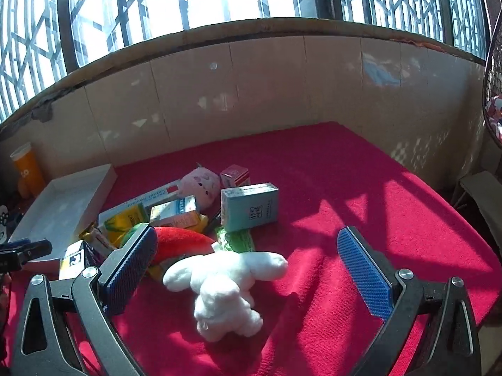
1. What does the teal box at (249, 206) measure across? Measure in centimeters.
7.6 centimetres
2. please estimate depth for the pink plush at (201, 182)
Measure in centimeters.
33.1 centimetres
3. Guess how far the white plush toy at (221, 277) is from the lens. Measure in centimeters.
17.3 centimetres
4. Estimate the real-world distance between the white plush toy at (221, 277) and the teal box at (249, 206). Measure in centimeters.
10.7 centimetres
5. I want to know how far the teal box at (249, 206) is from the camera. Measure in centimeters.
26.5 centimetres
